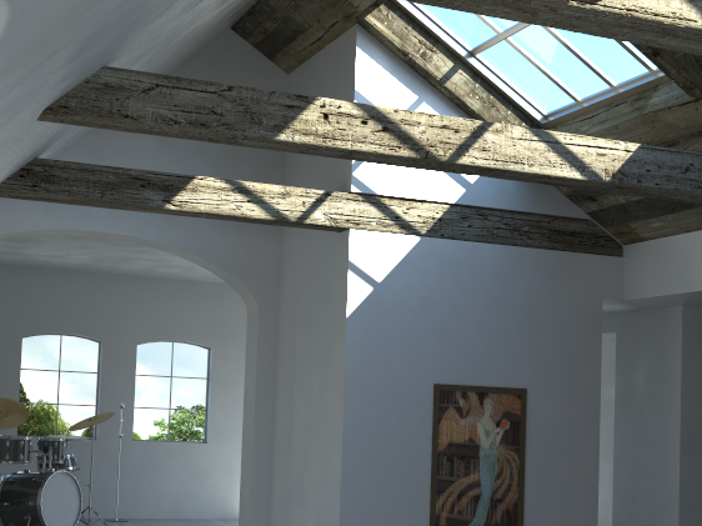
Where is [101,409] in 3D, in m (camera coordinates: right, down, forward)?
(-2.98, 1.74, 12.99)

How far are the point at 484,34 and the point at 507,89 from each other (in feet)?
1.66

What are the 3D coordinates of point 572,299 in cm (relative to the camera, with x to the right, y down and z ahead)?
(159, 27, 815)

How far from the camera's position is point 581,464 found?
8034 millimetres

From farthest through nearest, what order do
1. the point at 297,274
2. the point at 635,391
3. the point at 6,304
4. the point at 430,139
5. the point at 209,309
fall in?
the point at 209,309 → the point at 6,304 → the point at 635,391 → the point at 297,274 → the point at 430,139

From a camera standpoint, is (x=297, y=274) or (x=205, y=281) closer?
(x=297, y=274)

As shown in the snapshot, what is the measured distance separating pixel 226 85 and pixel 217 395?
8.92m

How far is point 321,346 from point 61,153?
234cm

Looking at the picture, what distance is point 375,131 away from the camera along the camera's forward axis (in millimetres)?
5408

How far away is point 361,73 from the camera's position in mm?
7636

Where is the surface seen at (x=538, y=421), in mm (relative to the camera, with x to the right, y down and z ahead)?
(1326, 1126, 7920)

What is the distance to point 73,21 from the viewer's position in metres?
3.28

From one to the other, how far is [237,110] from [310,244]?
9.95 feet

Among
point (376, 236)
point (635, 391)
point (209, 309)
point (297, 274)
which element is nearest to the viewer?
point (376, 236)

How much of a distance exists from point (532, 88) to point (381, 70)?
104cm

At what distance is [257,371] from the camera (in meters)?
8.42

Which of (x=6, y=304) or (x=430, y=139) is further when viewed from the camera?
(x=6, y=304)

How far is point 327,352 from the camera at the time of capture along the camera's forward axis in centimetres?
762

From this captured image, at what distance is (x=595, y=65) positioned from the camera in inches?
286

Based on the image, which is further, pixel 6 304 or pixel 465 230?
pixel 6 304

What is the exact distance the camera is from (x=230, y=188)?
7.16 m

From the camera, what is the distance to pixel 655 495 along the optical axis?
859 cm

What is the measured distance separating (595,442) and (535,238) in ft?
5.06
